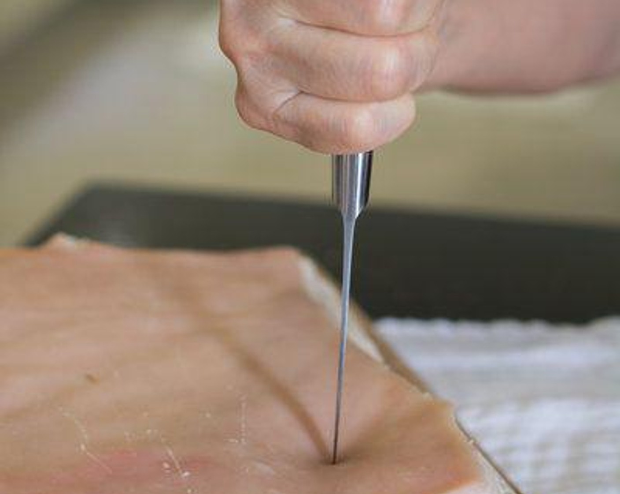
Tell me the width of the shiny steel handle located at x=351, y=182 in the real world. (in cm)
1.2
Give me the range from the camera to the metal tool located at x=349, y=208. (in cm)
56.4
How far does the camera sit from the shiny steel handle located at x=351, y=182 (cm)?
56.1
